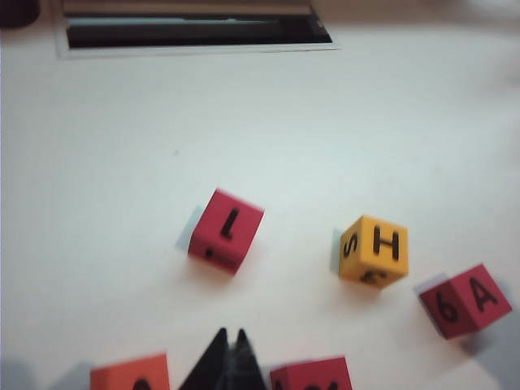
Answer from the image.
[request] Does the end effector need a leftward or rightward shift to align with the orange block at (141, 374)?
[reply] left
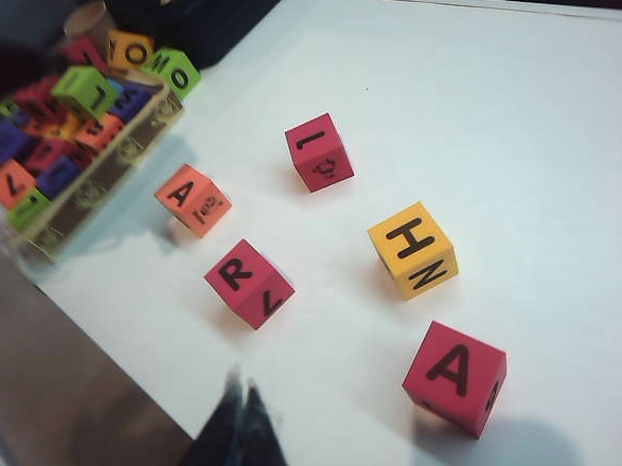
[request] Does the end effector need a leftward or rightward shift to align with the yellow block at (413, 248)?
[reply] right
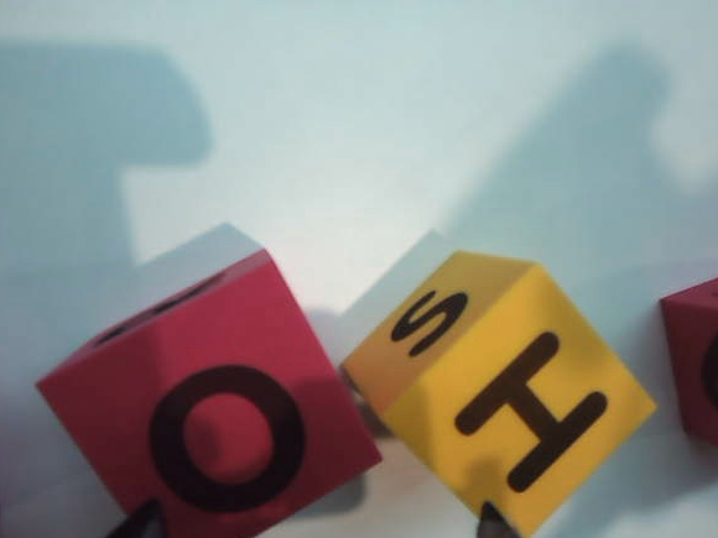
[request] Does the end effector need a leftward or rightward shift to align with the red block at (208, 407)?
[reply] left
